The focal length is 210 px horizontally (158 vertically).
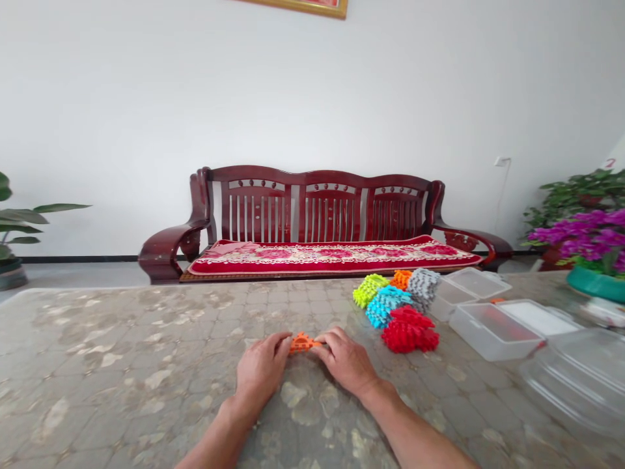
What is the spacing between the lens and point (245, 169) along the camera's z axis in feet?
4.23

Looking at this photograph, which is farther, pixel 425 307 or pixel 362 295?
pixel 362 295

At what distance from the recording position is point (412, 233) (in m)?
1.59

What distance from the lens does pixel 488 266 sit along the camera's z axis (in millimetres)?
1177

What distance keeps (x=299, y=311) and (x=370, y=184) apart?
49.89 inches

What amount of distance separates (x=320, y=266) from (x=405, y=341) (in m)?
0.62

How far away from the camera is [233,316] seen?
51.0 centimetres

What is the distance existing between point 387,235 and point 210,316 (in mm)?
1372

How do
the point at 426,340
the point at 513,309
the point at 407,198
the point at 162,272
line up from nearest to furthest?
the point at 426,340, the point at 513,309, the point at 162,272, the point at 407,198

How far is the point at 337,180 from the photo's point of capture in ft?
4.63

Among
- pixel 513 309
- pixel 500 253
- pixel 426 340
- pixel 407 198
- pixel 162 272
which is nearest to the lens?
pixel 426 340

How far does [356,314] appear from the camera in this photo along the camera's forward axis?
541 mm

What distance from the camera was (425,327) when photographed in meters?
0.40

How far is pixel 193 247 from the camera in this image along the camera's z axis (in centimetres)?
115.5

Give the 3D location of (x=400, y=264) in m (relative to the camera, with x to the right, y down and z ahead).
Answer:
(0.469, 0.208, 1.090)

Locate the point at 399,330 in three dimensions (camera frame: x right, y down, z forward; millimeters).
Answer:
(177, 257, 417)

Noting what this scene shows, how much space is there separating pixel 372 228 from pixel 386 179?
0.48 meters

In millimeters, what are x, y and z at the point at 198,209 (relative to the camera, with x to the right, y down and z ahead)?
(-703, -208, 1278)

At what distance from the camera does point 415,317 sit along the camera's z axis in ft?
1.33

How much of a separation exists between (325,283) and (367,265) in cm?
43.6

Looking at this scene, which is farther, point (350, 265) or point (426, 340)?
point (350, 265)

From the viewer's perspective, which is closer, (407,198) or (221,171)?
(221,171)

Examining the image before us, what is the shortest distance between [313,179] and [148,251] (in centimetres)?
103.6
